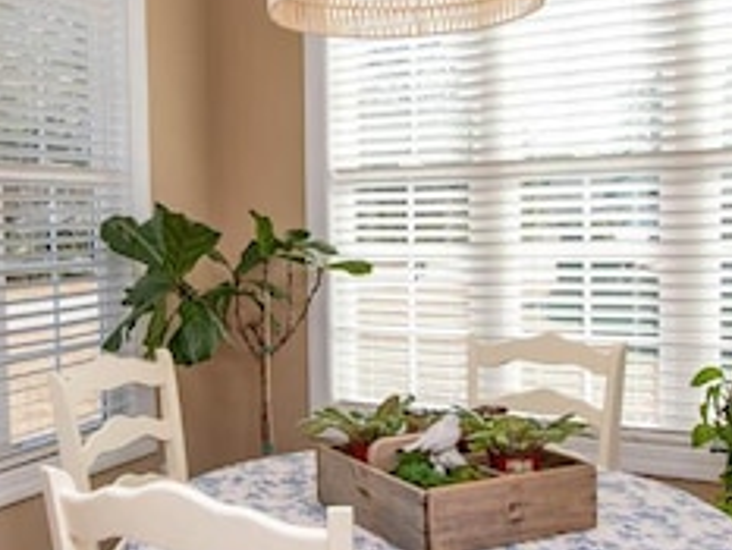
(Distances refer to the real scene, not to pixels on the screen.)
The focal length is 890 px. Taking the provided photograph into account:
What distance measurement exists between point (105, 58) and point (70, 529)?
2.28m

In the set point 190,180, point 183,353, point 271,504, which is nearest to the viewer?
point 271,504

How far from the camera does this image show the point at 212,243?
3.05m

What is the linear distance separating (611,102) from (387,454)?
5.53 ft

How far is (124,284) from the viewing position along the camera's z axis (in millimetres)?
3199

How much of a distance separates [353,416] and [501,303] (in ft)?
4.29

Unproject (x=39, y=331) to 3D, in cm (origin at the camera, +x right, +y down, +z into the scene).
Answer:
(-106, 18, 280)

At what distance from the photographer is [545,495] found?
1.66m

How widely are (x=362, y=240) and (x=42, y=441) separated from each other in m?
1.36

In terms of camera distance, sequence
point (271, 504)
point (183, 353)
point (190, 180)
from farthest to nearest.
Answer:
1. point (190, 180)
2. point (183, 353)
3. point (271, 504)

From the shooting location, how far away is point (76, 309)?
117 inches

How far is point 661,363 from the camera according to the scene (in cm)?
293

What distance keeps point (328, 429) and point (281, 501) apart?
18 centimetres

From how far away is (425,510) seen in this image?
5.06ft

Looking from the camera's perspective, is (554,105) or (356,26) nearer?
(356,26)

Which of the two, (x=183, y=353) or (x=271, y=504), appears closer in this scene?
(x=271, y=504)

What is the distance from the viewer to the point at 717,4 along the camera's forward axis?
282cm

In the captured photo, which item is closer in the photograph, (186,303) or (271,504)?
(271,504)

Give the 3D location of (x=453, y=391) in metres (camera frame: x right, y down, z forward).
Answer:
(0.30, 0.42, 3.27)

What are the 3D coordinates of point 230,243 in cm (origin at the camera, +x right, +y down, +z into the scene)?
(-56, -13, 360)

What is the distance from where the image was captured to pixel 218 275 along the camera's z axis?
3.55m

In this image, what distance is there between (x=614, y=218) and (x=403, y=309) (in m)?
0.82

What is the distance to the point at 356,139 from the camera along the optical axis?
11.2 ft
